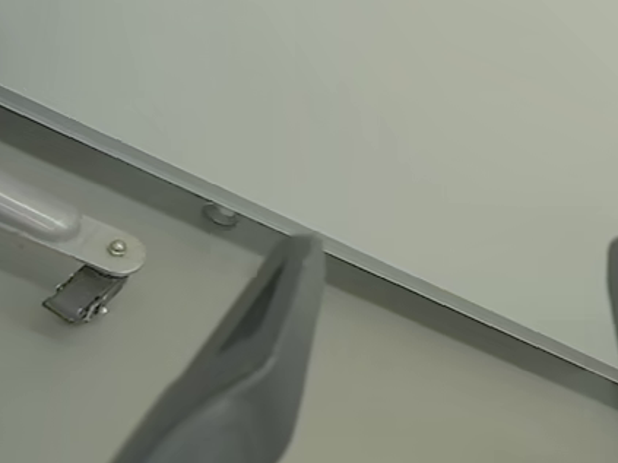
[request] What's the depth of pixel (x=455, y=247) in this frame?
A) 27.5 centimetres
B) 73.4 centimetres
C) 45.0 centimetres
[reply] B
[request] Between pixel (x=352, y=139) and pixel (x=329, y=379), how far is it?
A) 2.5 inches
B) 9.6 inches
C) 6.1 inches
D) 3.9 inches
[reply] B
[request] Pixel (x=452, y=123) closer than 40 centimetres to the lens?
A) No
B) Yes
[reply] A
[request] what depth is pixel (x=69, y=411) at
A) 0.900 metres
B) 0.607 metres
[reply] B
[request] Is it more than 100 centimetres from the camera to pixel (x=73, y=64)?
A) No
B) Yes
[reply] A
